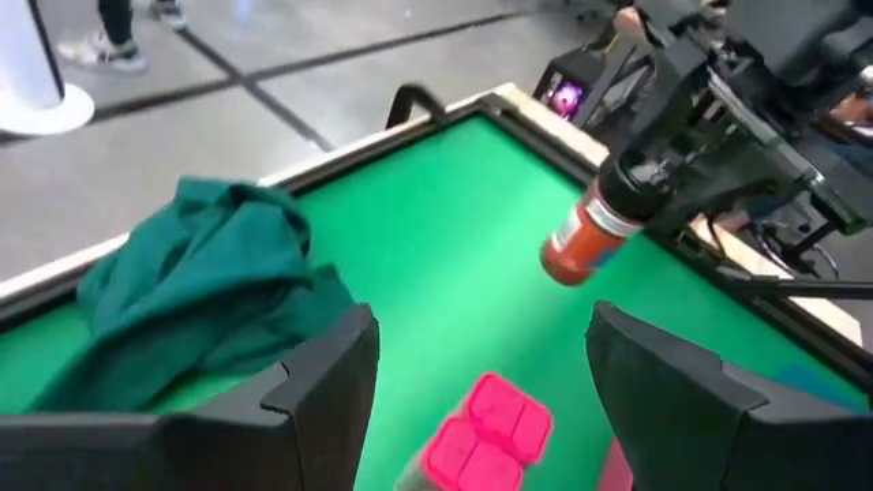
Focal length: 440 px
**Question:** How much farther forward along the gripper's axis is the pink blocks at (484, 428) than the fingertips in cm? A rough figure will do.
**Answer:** 16 centimetres

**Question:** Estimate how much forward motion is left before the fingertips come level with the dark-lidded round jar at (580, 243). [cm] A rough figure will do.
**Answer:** 19 centimetres

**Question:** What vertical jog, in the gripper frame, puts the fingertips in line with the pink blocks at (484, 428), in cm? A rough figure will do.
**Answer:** down: 18 centimetres

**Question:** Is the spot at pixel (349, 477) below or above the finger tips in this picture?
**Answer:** below

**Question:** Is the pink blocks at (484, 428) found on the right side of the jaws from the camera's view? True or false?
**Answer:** true

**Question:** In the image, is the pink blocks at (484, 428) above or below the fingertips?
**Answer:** below

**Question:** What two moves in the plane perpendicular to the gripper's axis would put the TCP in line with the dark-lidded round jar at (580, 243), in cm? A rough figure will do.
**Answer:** right: 9 centimetres and down: 5 centimetres

